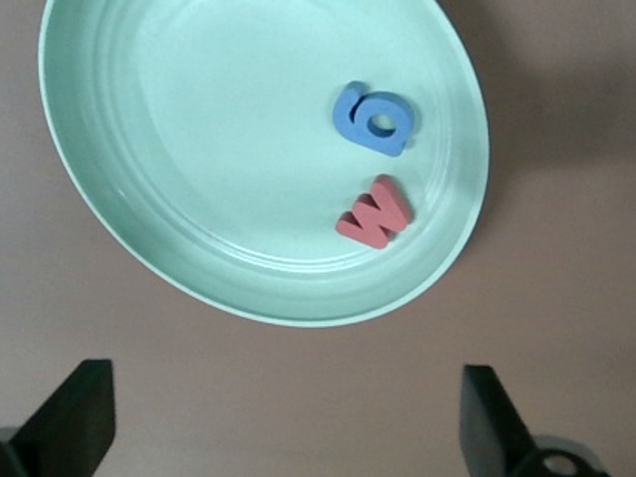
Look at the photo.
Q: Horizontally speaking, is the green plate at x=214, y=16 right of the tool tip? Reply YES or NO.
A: NO
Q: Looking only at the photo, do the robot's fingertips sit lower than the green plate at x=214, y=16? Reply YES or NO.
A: YES
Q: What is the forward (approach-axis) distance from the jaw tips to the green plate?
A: 9.7cm
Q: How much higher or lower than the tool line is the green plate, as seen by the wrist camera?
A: up 11.9cm
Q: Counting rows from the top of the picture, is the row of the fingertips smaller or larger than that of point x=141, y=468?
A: smaller
